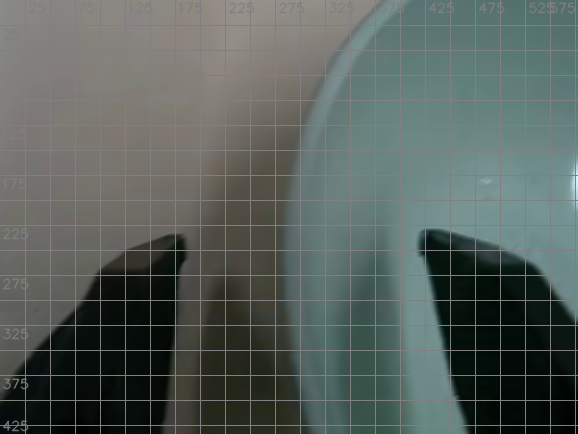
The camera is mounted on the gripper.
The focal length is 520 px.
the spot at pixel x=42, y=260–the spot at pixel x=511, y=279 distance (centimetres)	9.3
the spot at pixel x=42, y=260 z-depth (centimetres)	11.1
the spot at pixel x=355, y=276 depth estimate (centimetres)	10.4
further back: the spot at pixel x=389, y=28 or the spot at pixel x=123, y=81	spot at pixel x=123, y=81
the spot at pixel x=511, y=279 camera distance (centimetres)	7.3
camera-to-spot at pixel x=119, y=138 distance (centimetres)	12.3
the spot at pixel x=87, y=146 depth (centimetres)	12.2
